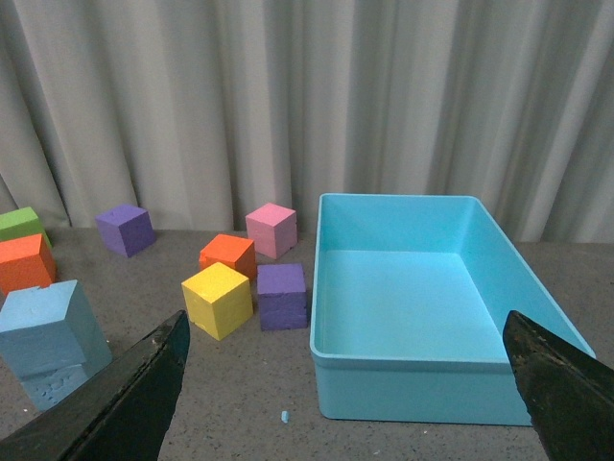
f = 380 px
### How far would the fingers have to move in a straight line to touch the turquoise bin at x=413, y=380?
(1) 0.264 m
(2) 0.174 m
(1)

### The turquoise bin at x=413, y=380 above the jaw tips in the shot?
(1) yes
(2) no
(2)

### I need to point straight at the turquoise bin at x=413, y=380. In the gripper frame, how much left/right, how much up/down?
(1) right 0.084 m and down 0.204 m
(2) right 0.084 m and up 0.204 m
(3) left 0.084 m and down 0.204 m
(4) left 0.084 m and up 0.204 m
(1)

